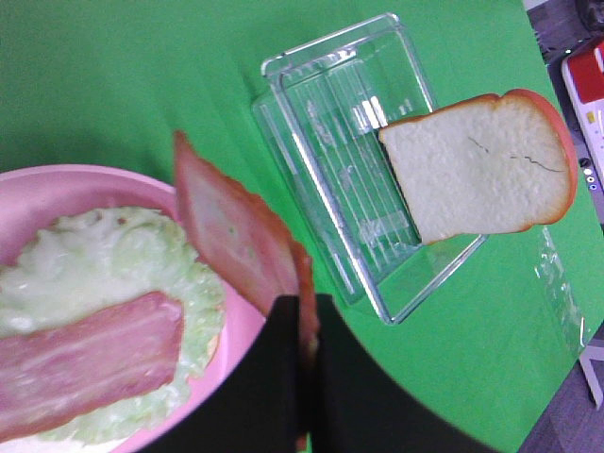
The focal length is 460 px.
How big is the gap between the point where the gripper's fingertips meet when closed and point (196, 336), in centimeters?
15.8

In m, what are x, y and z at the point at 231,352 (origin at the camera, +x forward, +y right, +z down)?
(0.288, -0.042, 0.090)

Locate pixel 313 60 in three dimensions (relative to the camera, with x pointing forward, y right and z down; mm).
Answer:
(312, 9, -97)

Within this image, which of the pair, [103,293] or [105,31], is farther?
[105,31]

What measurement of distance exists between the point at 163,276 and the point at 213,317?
0.039 meters

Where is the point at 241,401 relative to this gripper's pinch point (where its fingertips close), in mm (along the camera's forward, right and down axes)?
(-49, -9, -2)

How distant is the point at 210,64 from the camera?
0.317m

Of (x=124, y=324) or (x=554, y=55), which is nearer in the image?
(x=124, y=324)

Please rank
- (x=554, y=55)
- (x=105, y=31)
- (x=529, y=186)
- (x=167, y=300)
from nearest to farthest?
(x=167, y=300) < (x=105, y=31) < (x=529, y=186) < (x=554, y=55)

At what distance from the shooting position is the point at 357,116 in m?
0.385

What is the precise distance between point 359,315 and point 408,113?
0.177 m

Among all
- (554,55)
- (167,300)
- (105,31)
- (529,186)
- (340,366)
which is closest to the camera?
(340,366)

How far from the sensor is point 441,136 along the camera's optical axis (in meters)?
0.350

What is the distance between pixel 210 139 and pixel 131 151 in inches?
2.06

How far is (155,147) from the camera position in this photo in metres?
0.290

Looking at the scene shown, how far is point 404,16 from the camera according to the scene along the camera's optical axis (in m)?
0.434

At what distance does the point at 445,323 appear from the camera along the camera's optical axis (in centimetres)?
41.9

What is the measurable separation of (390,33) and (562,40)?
2043 mm

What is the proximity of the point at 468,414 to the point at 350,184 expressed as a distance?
237mm

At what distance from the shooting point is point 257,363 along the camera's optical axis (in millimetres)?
84

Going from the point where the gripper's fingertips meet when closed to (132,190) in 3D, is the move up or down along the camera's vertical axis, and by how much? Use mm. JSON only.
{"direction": "up", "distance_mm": 40}

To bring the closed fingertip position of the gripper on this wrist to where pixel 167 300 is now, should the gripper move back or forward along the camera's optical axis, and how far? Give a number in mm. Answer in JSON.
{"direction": "forward", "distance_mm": 132}

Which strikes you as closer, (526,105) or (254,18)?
(526,105)

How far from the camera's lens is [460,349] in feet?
1.394

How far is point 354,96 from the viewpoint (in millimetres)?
385

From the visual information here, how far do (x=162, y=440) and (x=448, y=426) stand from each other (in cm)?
3.9

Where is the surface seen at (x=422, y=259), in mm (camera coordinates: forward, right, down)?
(390, 102, 44)
